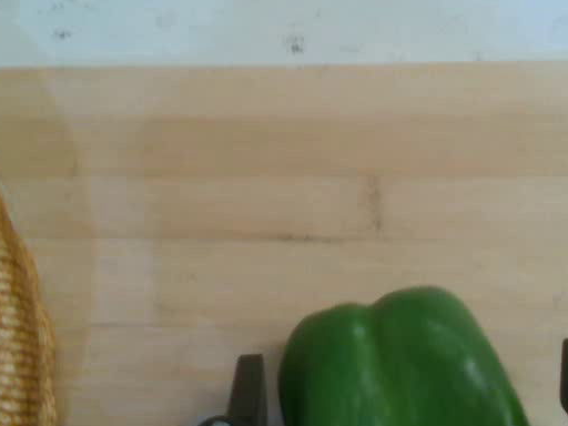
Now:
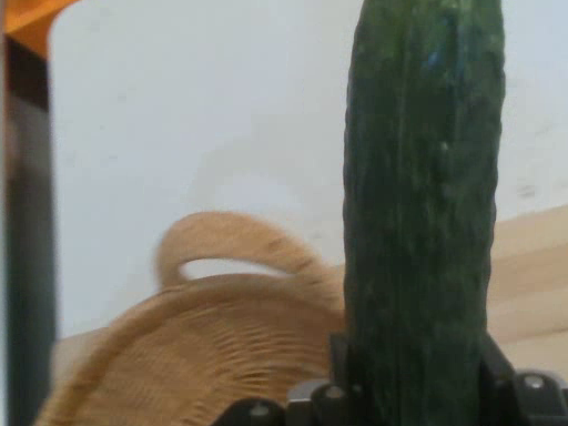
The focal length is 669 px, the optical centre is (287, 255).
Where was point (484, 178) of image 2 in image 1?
moved
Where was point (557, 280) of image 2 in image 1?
[292, 169]
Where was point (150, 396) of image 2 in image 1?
out of view
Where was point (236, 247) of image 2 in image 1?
out of view
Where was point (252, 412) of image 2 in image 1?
moved
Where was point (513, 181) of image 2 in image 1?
[277, 23]
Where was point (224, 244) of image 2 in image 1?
out of view
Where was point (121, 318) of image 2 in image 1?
out of view
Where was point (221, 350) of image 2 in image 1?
out of view
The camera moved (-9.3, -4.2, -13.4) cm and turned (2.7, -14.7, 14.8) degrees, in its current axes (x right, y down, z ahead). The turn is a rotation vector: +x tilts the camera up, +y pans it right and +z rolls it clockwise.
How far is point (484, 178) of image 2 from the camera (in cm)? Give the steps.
Match in image 1: it moved, so can't triangulate
Estimated depth ≈ 14.1 cm
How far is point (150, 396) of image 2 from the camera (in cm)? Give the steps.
Match in image 1: out of view, so can't triangulate
Estimated depth ≈ 43.5 cm
